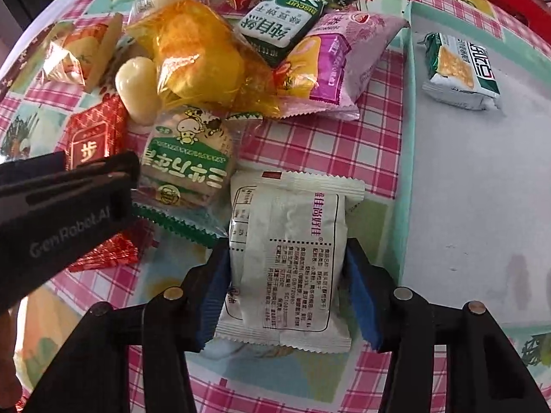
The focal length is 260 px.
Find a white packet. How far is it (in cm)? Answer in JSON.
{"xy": [289, 254], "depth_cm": 10.4}
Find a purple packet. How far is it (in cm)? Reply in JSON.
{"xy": [335, 59], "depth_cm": 11.7}
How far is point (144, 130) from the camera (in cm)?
14.6
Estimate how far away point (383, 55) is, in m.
0.171
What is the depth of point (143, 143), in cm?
14.3
